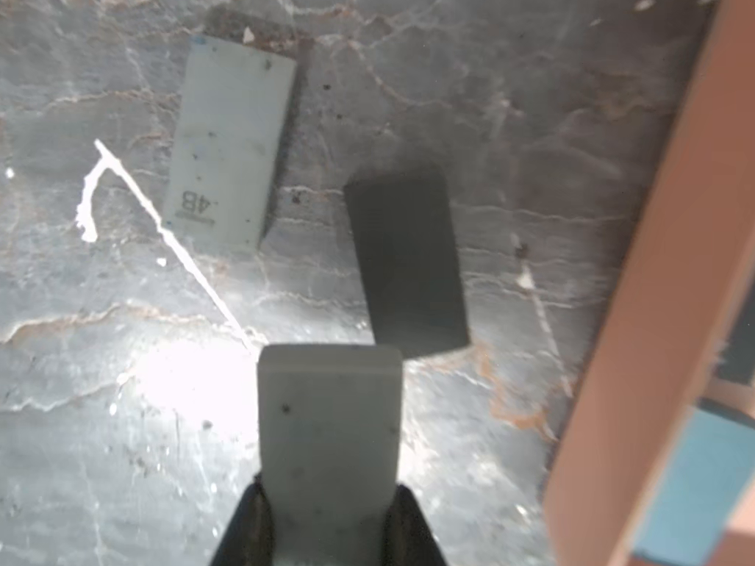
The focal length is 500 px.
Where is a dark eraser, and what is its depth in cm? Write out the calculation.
Pixel: (406, 261)
Edges: (392, 170), (423, 358)
Size in the image = sqrt((423 - 392)^2 + (358 - 170)^2) = 191 px
Physical size ≈ 4.9 cm
Distance from the camera = focal length * physical size / size in the image = 500 * 4.9 / 191 = 12.8 cm
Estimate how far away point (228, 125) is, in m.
0.118
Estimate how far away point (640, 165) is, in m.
0.130
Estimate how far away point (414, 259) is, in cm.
13.1
